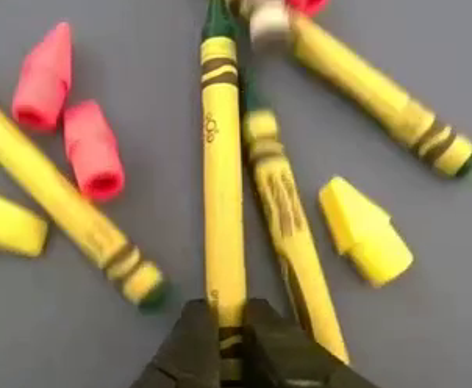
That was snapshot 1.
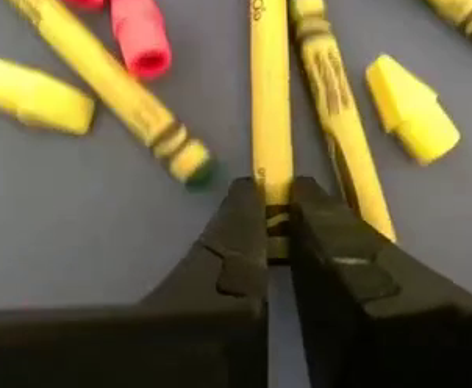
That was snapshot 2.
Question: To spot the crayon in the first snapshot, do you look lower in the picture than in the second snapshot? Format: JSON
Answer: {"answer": "yes"}

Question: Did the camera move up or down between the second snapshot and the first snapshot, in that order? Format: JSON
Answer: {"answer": "up"}

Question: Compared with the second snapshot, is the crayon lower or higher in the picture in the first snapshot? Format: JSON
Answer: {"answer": "lower"}

